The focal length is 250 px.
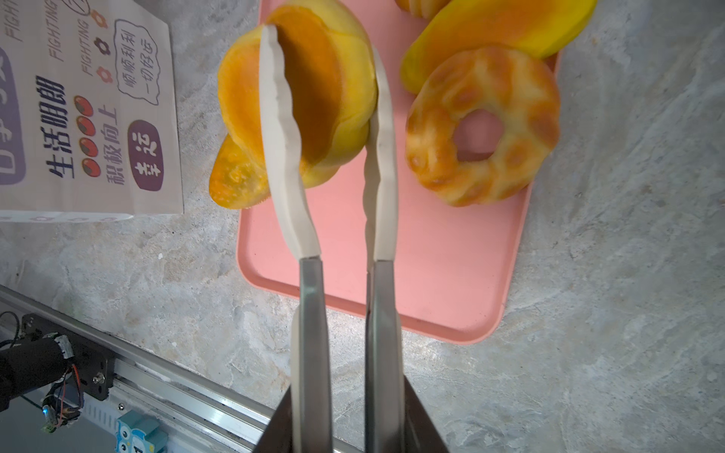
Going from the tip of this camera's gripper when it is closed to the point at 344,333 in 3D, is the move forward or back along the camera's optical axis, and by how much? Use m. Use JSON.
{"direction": "forward", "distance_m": 0.173}

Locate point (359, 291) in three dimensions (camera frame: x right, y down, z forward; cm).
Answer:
(1.0, 4.5, 25.7)

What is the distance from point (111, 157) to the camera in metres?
0.247

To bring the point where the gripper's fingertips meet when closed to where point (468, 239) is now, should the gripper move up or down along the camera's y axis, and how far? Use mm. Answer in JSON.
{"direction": "up", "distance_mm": 55}

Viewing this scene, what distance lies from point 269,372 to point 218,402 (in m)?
0.086

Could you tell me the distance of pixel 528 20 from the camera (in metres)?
0.169

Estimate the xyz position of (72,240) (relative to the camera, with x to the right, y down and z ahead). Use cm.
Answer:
(-41.6, -0.8, 38.3)

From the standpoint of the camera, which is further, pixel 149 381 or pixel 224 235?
pixel 149 381

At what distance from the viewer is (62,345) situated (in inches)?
14.68

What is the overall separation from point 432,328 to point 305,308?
19.4 cm

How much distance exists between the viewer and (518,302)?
0.220m

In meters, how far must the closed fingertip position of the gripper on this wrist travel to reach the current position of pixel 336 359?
0.189

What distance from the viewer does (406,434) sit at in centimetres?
7.6

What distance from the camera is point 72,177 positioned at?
8.58 inches

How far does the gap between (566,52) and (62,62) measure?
1.345 ft

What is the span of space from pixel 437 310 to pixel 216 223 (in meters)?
0.263

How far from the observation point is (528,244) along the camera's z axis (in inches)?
8.47

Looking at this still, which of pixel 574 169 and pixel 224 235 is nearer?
pixel 574 169

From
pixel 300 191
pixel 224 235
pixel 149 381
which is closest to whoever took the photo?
pixel 300 191

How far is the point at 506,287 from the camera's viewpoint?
209mm

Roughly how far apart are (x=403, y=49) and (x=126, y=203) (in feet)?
0.993

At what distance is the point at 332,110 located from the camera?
3.71 inches

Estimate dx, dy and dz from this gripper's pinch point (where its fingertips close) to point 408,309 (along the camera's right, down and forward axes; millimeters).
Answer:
(58, 8, 150)

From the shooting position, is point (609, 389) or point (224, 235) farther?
point (224, 235)

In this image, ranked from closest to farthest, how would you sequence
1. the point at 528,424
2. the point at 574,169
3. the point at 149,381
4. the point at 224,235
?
1. the point at 574,169
2. the point at 528,424
3. the point at 224,235
4. the point at 149,381

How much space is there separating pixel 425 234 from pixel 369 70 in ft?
0.541

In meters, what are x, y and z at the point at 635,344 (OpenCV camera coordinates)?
(0.224, 0.072, 0.199)
